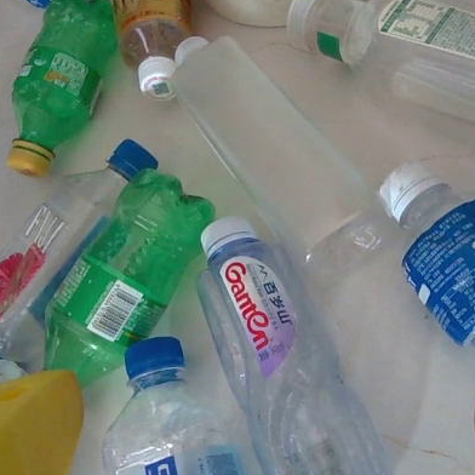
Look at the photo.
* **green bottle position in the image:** 118,280
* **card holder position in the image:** can't see any card holder
